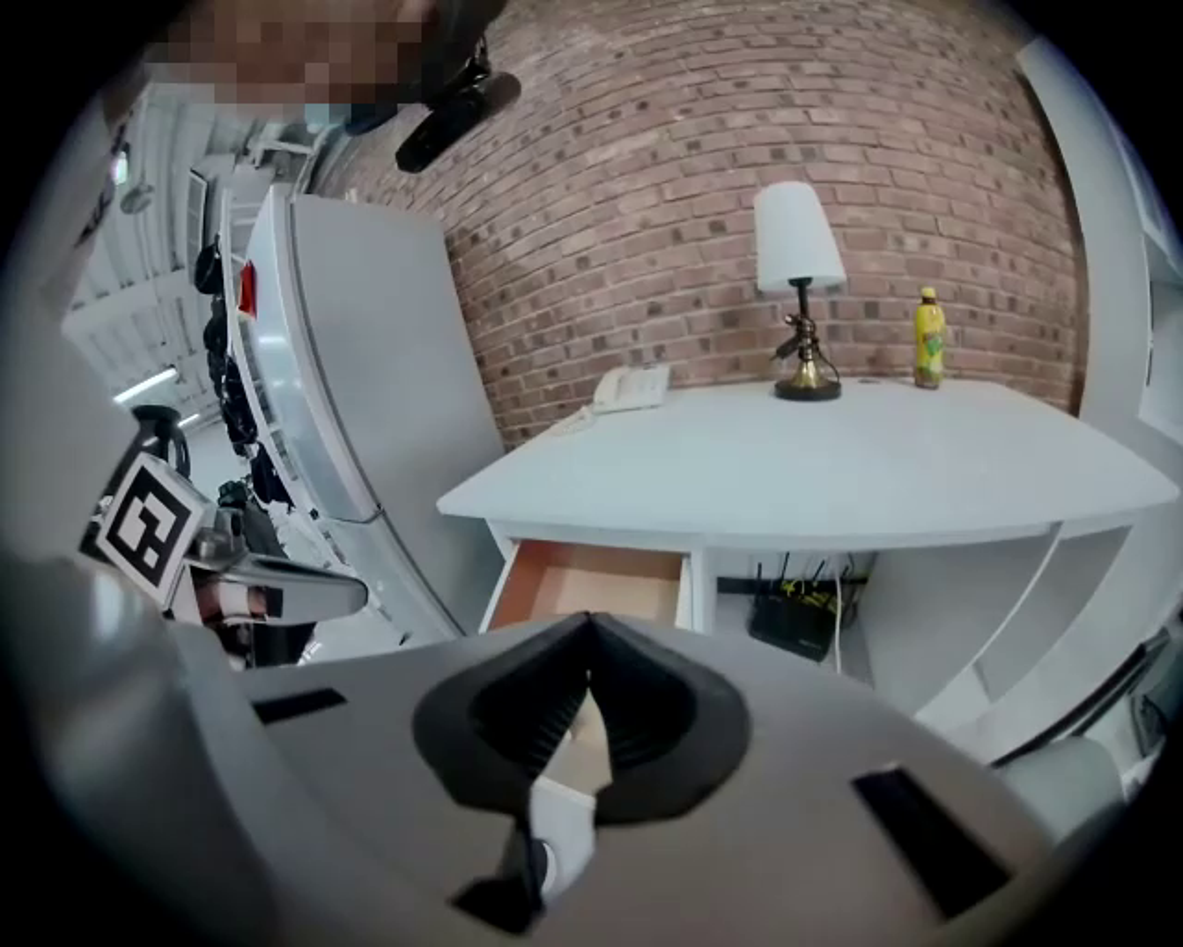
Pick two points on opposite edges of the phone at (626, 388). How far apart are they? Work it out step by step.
Actual span ≈ 18.4 cm
Opposite edges: (593, 394), (670, 382)
Span in pixels = sqrt((670 - 593)^2 + (394 - 382)^2) = 78 px
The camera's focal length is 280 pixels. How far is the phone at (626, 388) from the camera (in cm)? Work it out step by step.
Depth = focal length * actual span / span in pixels = 280 * 18.4 / 78 = 66.1 cm
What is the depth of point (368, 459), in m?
0.556
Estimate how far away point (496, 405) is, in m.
1.004
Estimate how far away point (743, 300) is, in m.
0.575
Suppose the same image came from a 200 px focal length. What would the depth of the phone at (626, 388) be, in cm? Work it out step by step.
Depth = focal length * actual span / span in pixels = 200 * 18.4 / 78 = 47.2 cm
